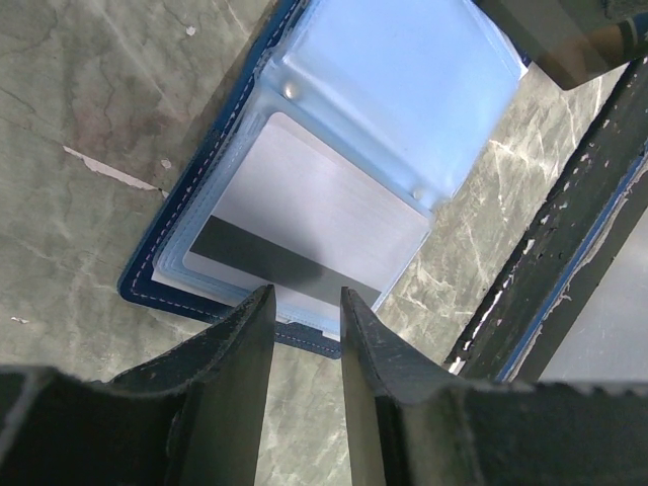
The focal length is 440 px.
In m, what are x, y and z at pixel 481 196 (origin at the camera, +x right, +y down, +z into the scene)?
(0.077, -0.022, 0.213)

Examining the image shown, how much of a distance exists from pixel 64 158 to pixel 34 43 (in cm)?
2.7

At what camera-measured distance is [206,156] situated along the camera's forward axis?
12.5cm

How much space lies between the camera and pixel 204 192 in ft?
0.411

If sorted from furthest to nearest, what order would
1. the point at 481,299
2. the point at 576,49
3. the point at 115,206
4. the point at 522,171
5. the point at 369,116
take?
the point at 481,299, the point at 522,171, the point at 576,49, the point at 369,116, the point at 115,206

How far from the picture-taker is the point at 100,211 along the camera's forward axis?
0.121 m

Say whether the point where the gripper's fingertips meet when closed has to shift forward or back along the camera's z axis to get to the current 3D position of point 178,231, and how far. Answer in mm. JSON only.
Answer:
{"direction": "back", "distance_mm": 23}

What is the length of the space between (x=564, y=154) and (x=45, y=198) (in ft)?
0.802

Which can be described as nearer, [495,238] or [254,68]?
[254,68]

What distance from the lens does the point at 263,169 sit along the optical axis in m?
0.131

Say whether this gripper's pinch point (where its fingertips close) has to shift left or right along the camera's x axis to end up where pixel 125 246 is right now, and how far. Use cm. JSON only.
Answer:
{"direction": "left", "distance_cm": 5.3}

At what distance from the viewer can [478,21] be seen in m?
0.153

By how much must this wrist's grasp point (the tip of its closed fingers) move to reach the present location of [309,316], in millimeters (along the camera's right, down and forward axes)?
(0, 10, 18)

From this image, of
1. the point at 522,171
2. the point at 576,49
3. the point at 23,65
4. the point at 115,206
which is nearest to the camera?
the point at 23,65

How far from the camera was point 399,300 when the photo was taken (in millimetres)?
209

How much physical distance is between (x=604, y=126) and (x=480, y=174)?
106mm

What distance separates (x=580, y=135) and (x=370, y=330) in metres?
0.209

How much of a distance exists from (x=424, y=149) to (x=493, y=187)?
0.069m

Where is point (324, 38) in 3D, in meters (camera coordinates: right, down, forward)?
(0.000, -0.060, 0.127)

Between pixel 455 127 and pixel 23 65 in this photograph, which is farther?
pixel 455 127

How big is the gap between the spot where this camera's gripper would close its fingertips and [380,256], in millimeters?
38

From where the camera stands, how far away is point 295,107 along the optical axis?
132 mm

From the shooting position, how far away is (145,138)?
4.72 inches

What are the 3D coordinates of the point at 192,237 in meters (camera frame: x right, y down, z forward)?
(-0.038, -0.002, 0.128)

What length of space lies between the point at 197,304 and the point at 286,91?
7.2 centimetres

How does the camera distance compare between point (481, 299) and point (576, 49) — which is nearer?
point (576, 49)

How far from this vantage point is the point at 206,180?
0.409 feet
